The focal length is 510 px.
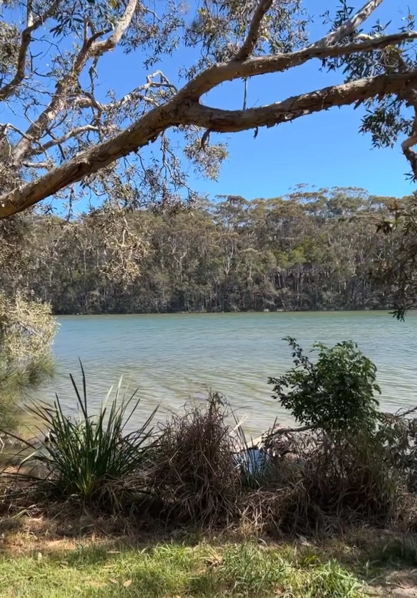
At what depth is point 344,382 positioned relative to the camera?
3.90m

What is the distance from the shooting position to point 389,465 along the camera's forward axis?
11.8 feet

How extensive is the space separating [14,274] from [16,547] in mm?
6451

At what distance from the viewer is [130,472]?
355 centimetres

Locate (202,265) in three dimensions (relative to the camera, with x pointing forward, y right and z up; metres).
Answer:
(53.34, -0.61, 3.50)

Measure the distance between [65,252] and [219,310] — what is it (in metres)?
46.7

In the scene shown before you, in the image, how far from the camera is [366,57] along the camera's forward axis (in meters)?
4.08

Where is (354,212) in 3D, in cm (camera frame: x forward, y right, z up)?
(4556, 1299, 768)

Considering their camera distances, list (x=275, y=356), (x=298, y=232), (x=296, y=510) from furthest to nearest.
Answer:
(x=298, y=232), (x=275, y=356), (x=296, y=510)

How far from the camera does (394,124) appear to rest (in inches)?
168

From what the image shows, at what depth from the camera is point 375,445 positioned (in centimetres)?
354

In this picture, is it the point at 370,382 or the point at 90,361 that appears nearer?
the point at 370,382

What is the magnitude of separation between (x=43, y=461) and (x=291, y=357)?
1494 cm

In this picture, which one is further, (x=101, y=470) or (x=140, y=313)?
(x=140, y=313)

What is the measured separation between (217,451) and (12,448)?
13.6 ft

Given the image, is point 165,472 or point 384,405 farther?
point 384,405

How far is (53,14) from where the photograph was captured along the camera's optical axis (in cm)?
532

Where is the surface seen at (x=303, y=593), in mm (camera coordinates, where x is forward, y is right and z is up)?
(2158, 403, -1245)

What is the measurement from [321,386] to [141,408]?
6587 millimetres

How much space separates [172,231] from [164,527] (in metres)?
42.9

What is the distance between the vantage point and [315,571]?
2.32 meters

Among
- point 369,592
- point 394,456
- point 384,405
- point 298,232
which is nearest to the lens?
point 369,592

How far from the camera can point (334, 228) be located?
1905 inches
